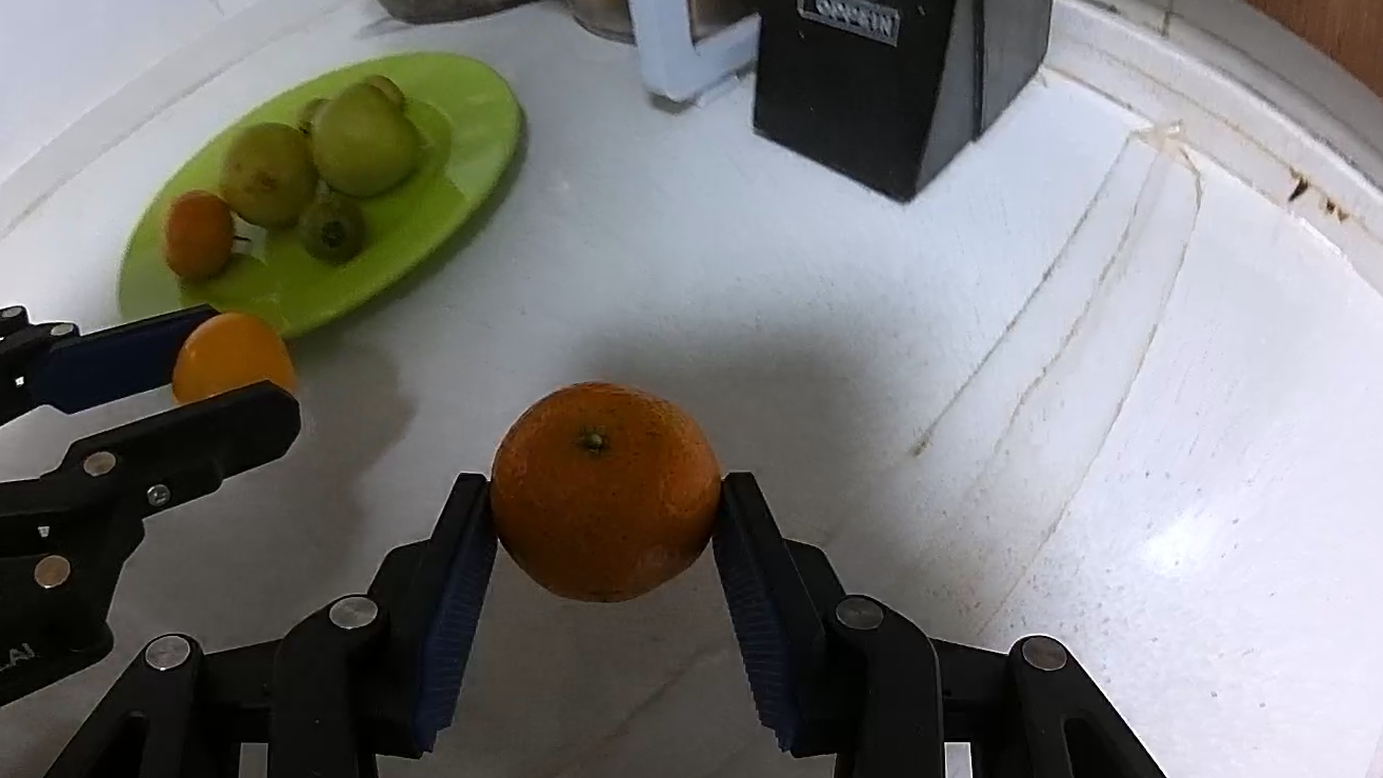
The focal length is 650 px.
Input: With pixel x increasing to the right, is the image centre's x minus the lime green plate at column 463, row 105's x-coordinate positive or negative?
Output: positive
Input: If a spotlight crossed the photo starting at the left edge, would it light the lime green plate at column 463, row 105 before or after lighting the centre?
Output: before
